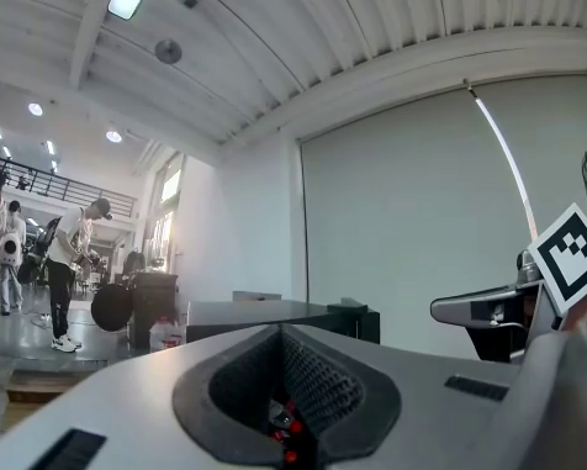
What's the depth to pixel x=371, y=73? 136 cm
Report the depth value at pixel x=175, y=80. 136 cm
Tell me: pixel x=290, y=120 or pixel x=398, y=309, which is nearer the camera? Pixel x=398, y=309
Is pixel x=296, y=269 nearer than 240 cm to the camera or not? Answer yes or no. Yes
